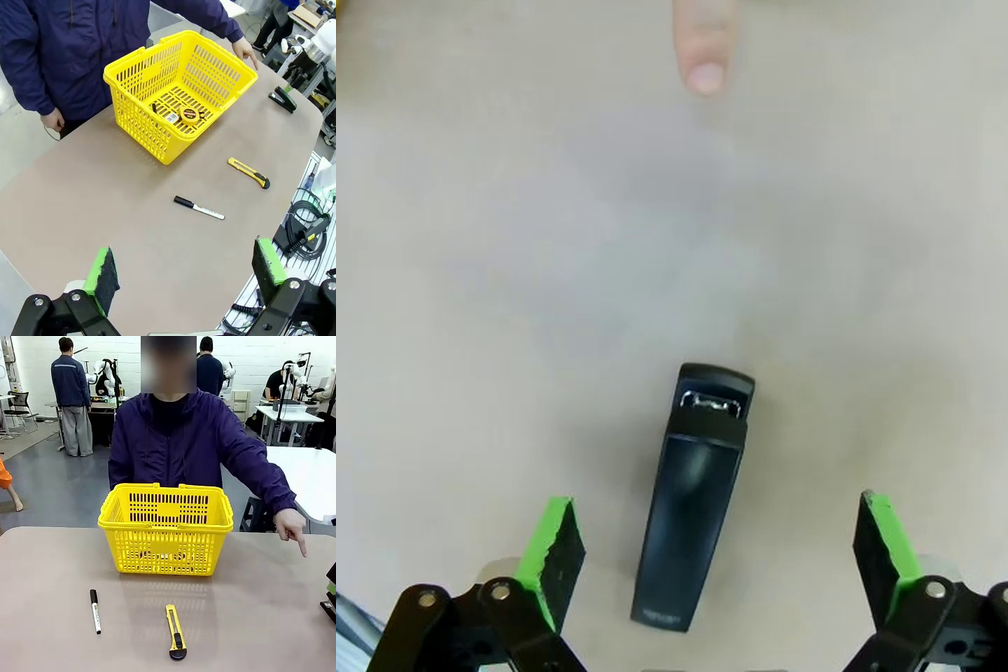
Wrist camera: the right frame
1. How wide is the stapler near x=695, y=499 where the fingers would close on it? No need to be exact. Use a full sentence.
The real width of the stapler near x=695, y=499 is roughly 3 cm.
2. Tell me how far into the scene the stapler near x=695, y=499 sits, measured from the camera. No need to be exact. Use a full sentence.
The stapler near x=695, y=499 has a depth from the camera of 17 cm.
